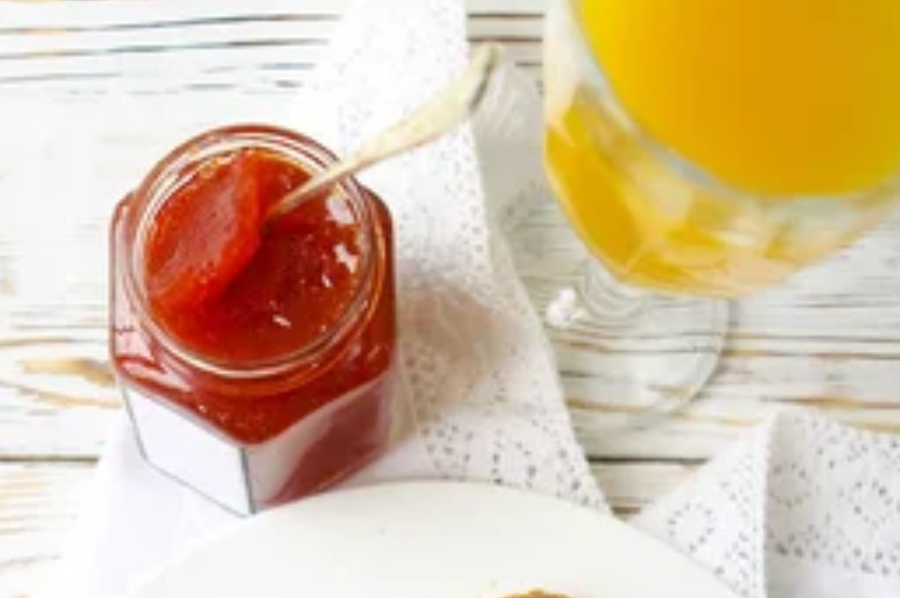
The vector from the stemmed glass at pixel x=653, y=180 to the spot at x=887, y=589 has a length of 13.8 centimetres.
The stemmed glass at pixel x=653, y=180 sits 45.4 centimetres from the camera.
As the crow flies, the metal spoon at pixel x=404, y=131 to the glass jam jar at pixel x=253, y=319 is 4.9 centimetres.
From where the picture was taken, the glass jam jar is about 49.6 centimetres away.
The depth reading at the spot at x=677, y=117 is 47.7 centimetres.
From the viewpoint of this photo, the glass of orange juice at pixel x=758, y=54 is 47.6 centimetres away.
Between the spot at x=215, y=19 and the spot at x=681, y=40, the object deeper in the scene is the spot at x=215, y=19.
